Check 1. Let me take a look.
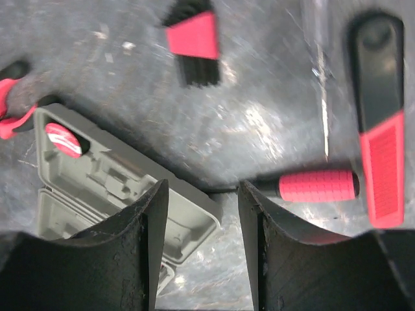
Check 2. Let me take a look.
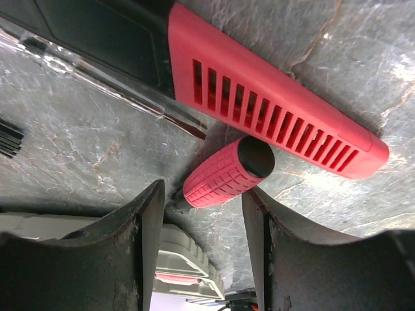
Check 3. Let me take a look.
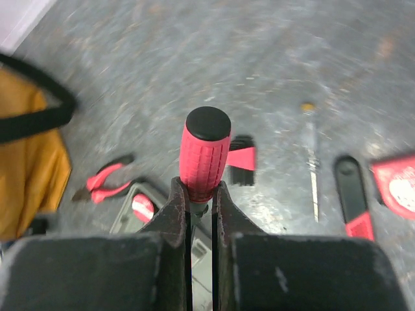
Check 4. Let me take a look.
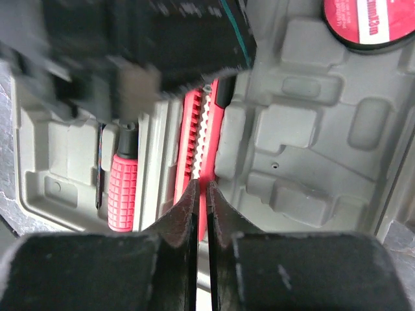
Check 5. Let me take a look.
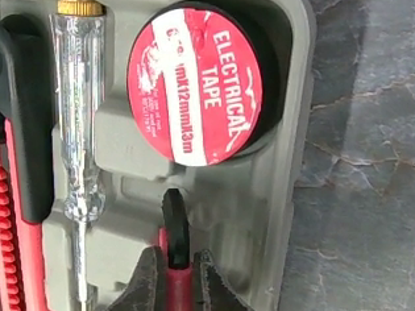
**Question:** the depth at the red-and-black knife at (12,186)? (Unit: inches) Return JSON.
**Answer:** {"result_in": 6.9}

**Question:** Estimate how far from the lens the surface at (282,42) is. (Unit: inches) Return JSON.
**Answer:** {"result_in": 5.3}

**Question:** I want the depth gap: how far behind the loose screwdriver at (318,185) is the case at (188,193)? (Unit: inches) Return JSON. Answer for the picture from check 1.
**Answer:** {"result_in": 1.7}

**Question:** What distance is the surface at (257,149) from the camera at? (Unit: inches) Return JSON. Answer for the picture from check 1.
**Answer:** {"result_in": 8.3}

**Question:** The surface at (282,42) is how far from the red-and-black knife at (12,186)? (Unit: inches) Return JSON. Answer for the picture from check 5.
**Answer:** {"result_in": 4.0}

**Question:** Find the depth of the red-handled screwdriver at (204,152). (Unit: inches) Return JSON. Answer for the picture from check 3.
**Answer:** {"result_in": 4.2}

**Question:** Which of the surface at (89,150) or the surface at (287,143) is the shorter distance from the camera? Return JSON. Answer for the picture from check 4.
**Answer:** {"result": "surface at (287,143)"}

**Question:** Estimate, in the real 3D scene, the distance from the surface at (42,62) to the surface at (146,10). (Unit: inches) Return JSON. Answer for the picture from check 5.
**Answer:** {"result_in": 1.5}

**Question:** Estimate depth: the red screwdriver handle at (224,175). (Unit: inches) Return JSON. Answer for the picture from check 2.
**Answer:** {"result_in": 4.3}

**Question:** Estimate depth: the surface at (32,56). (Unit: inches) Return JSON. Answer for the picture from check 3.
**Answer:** {"result_in": 18.7}

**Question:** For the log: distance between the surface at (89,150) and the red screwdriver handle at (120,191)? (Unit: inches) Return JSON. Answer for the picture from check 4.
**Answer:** {"result_in": 1.6}

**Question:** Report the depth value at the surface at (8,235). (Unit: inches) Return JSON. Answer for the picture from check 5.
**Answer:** {"result_in": 7.3}

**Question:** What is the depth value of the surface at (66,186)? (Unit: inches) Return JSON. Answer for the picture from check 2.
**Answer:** {"result_in": 7.4}

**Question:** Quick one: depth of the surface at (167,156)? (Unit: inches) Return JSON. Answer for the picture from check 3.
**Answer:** {"result_in": 14.4}

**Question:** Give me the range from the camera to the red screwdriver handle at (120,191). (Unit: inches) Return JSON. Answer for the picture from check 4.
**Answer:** {"result_in": 6.5}

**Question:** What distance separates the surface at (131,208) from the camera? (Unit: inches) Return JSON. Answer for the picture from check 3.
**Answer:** {"result_in": 15.2}

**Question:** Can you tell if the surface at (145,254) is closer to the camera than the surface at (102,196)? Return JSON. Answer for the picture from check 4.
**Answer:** {"result": true}

